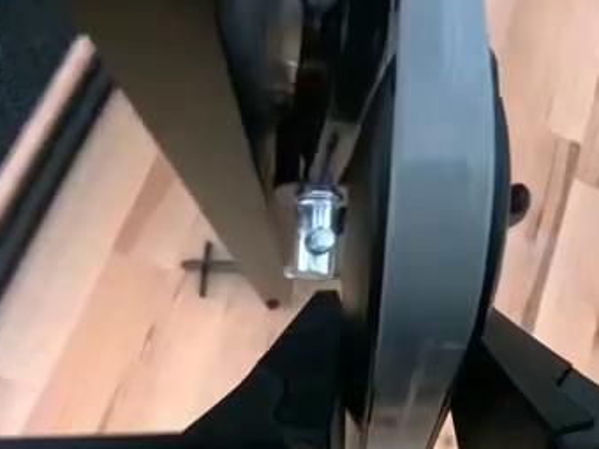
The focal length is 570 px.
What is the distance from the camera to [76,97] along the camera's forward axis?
431mm

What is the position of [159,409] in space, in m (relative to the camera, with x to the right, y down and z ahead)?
(-0.092, 0.123, 0.391)

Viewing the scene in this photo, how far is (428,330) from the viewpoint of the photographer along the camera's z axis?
64 millimetres

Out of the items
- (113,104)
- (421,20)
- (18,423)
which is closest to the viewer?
(421,20)

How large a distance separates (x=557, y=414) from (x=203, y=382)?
0.360 m

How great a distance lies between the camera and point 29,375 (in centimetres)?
39.4

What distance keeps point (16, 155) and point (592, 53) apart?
0.468 m

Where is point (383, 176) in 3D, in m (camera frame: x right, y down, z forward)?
(0.009, -0.005, 0.060)

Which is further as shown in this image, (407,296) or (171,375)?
(171,375)

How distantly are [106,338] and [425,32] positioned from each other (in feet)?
1.253

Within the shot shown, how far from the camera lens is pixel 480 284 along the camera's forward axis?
2.42 inches

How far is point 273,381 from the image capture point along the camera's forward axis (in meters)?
0.069

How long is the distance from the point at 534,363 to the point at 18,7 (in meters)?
0.804

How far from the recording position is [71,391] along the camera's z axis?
0.392m

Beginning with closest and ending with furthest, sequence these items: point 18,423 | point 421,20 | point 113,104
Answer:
point 421,20 → point 18,423 → point 113,104

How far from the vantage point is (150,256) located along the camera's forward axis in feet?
1.369

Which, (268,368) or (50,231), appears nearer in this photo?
(268,368)

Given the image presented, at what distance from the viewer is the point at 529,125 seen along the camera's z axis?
1.487 feet

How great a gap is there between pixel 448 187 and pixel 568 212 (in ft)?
1.396

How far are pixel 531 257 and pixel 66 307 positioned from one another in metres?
0.339

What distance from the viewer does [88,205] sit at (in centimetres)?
42.5

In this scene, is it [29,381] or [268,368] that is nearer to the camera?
[268,368]

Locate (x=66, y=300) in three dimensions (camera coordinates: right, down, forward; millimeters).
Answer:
(-158, 52, 408)
